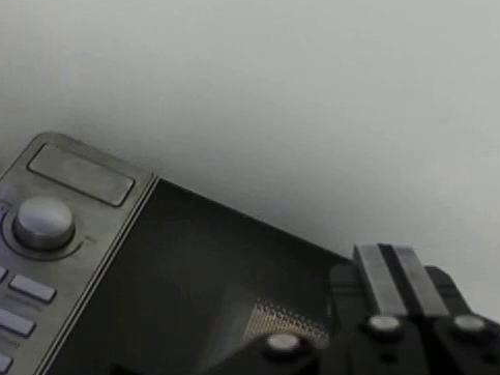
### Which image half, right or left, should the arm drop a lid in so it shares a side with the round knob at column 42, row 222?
left

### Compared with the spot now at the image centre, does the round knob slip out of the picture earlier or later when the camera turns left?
later

